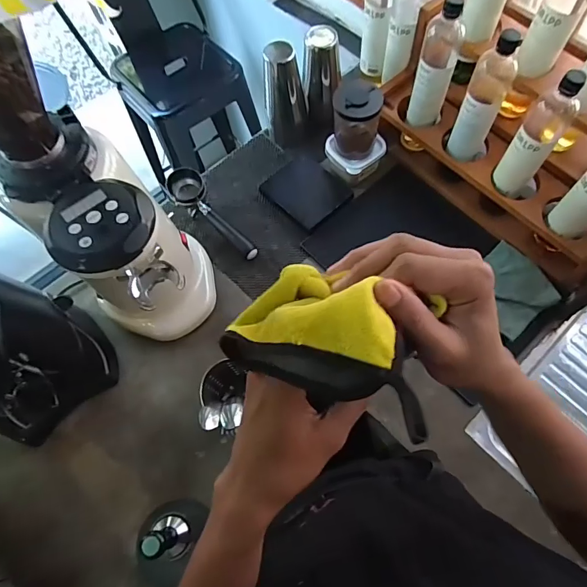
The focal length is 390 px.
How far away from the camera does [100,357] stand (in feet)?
2.323

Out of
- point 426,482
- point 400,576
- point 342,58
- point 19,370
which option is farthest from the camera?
point 342,58

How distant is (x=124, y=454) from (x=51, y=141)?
0.485 meters

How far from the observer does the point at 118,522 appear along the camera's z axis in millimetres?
627

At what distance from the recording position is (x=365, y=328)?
21.4 centimetres

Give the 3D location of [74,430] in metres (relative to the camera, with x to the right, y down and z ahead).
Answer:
(-0.377, 0.241, 0.698)

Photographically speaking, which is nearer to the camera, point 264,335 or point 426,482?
point 264,335

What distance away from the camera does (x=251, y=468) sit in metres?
0.259

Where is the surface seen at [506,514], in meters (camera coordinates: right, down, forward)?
(0.350, 0.364, 0.589)

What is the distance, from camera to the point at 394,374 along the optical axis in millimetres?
211

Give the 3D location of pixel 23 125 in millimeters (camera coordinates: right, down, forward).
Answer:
(-264, -163, 430)

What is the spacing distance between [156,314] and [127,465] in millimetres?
264

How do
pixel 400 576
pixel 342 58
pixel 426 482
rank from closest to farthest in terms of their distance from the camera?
pixel 400 576, pixel 426 482, pixel 342 58

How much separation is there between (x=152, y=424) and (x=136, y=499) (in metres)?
0.120

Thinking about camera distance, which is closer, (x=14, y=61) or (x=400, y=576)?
(x=400, y=576)

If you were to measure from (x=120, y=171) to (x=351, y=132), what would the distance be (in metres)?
0.440

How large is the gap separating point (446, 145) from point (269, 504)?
0.757 metres

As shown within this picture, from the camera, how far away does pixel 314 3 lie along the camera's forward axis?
115.3 cm

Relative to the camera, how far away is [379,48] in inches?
34.74

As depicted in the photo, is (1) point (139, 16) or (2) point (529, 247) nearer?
(2) point (529, 247)

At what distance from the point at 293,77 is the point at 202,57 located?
0.783m

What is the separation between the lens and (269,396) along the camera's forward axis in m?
0.256

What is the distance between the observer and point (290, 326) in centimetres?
23.6
